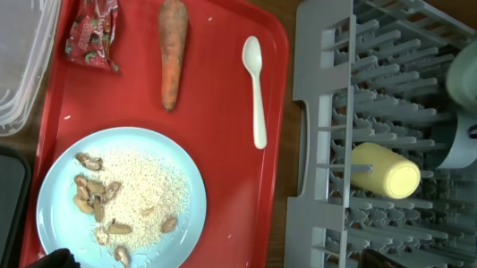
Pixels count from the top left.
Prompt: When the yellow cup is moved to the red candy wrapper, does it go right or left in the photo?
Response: left

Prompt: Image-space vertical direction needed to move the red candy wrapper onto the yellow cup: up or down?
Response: down

